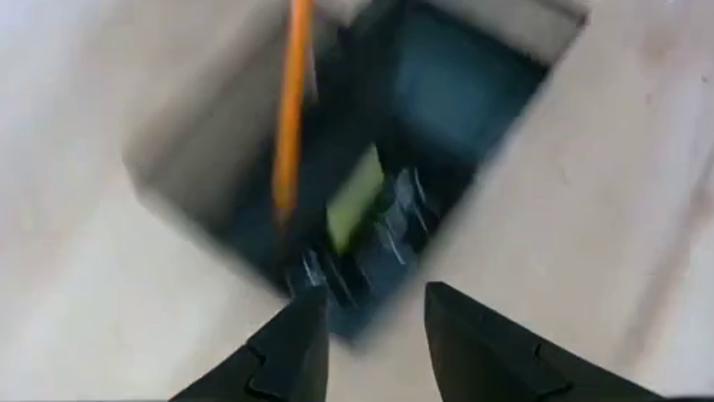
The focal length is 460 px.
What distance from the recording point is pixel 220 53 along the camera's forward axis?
28.9cm

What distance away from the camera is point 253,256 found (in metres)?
0.251

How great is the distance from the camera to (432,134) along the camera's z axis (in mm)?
270

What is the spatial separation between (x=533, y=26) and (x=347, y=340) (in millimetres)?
200

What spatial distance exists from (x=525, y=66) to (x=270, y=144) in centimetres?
16.0

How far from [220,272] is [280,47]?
0.475 ft

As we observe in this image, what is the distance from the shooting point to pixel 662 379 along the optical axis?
0.786 ft

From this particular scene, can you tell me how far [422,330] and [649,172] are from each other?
0.528 feet

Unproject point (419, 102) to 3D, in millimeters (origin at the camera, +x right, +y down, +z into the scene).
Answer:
(37, -58, 279)

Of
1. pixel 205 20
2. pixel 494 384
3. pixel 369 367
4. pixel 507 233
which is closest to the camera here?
pixel 494 384

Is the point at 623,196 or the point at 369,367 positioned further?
the point at 623,196

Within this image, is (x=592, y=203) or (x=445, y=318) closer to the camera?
(x=445, y=318)

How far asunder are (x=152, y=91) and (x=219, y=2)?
0.075m

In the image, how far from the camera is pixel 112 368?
0.232m

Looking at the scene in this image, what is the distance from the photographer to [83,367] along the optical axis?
0.759ft

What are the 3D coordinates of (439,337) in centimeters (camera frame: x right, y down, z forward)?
(1.7, 2.8, 9.4)

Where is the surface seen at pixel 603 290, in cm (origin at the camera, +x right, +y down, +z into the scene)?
(13.3, 4.8, 25.2)

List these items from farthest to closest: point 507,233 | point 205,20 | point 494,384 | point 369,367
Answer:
point 205,20 > point 507,233 > point 369,367 > point 494,384

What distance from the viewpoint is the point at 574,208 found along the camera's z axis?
26.6 centimetres

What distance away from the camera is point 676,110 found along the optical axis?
28.6 cm

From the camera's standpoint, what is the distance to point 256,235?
10.04 inches

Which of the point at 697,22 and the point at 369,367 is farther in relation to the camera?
the point at 697,22

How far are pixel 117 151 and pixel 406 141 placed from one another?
0.171 metres
